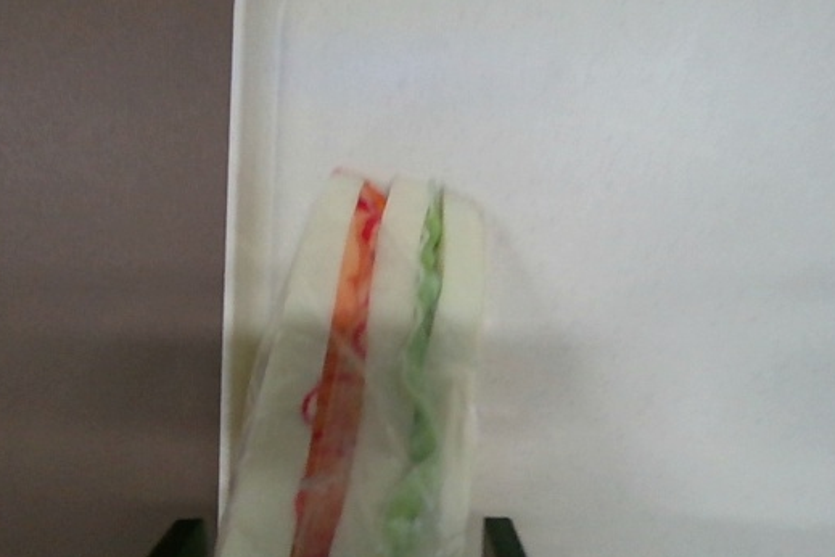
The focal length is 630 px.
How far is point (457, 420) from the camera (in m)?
0.15
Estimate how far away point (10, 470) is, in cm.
22.3
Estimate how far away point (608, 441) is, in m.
0.19
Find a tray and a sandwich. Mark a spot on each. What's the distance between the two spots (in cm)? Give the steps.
Tray: at (678, 258), depth ≈ 18.3 cm
Sandwich: at (362, 467), depth ≈ 13.9 cm
Difference across the image ≈ 10.2 cm
Depth difference = 18.3 − 13.9 = 4.4 cm
Total distance = √(difference across the image² + depth difference²) = √(10.2² + 4.4²) = 11.1 cm
